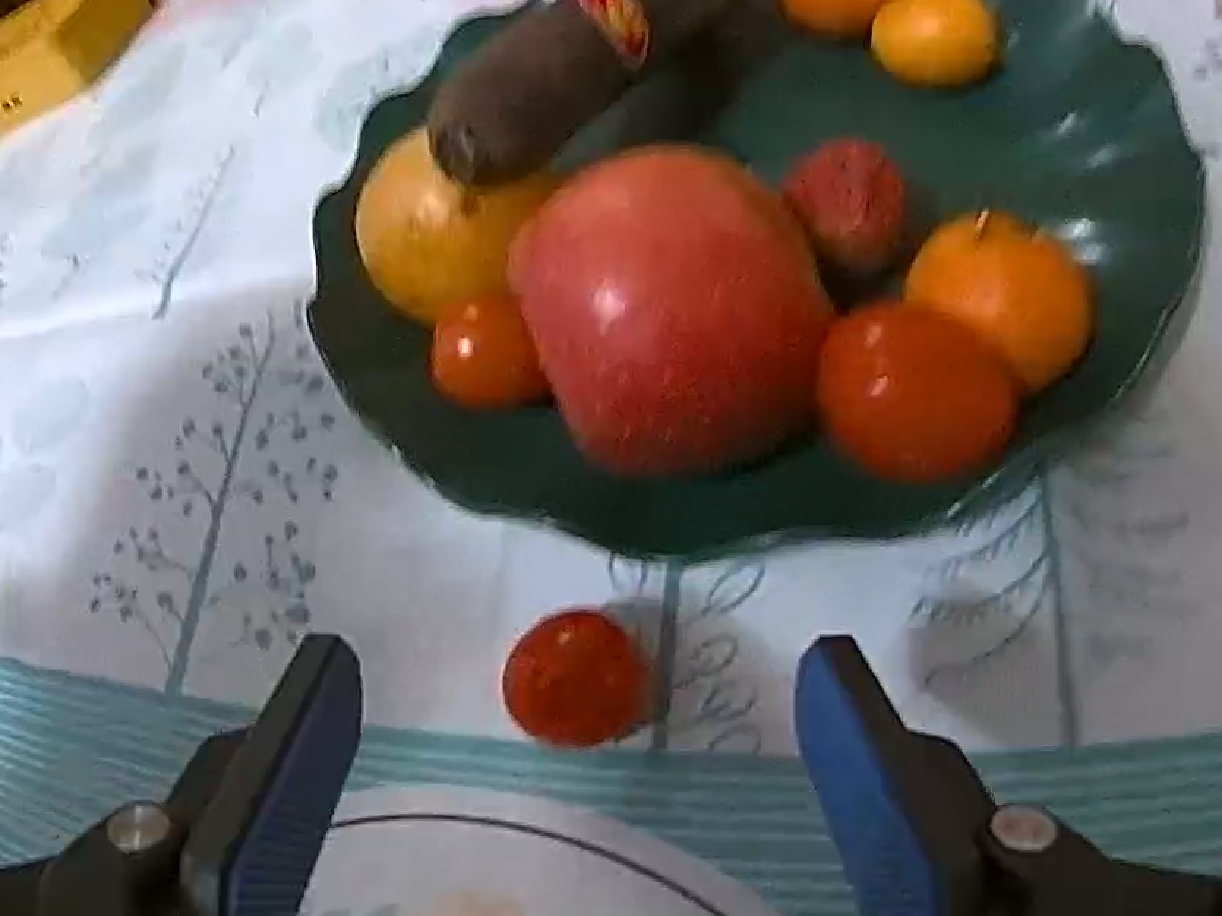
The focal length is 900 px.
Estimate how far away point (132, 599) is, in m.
0.23
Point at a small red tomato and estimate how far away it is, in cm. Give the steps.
Pixel: (577, 681)
Edges: (502, 688), (649, 669)
Size in the image = sqrt((649 - 502)^2 + (688 - 669)^2) = 148 px
True size: about 2.7 cm
Depth = focal length * true size / size in the image = 900 * 2.7 / 148 = 16.4 cm
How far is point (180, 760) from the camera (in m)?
0.19
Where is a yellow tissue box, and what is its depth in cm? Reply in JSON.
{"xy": [41, 54], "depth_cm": 44.0}
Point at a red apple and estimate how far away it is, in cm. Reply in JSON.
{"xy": [675, 305], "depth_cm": 14.8}
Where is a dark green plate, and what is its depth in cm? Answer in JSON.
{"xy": [1073, 139], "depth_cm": 20.3}
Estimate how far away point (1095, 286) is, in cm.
17.3
